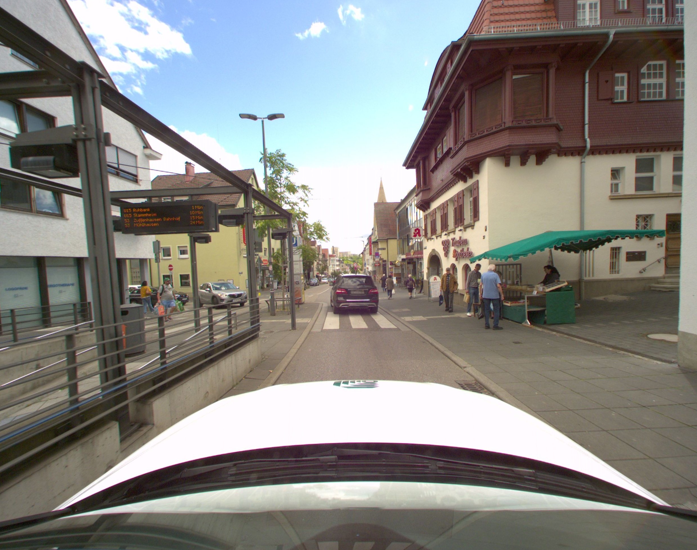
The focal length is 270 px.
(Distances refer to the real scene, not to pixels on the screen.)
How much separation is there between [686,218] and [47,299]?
1775 centimetres

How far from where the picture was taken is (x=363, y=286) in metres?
11.1

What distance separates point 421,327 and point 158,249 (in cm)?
1320

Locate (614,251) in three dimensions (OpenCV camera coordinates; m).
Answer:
(9.68, -0.83, 9.85)

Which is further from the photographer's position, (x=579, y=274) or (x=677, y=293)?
(x=579, y=274)

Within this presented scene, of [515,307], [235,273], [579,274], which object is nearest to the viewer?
[515,307]

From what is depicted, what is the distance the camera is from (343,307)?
432 inches

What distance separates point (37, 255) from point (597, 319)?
18280 millimetres

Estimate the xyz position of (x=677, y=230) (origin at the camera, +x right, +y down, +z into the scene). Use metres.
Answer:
(4.87, -0.66, 4.00)

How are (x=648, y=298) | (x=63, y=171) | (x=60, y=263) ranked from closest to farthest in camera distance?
(x=63, y=171) < (x=60, y=263) < (x=648, y=298)

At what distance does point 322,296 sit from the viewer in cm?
2251

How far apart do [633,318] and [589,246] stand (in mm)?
3028

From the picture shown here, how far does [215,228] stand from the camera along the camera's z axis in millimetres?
5197

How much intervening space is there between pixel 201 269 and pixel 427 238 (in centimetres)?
2198

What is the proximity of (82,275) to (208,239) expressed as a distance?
819 cm

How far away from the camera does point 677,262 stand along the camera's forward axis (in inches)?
157

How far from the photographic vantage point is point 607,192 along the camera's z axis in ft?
31.7

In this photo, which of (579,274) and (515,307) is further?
(579,274)

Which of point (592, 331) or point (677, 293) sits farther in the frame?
point (592, 331)

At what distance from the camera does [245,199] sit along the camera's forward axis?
16.6 feet

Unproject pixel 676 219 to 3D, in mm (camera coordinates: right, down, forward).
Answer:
(4865, -806, 4005)

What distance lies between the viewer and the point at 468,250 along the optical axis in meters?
11.4

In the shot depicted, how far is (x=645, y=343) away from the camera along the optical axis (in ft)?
16.9
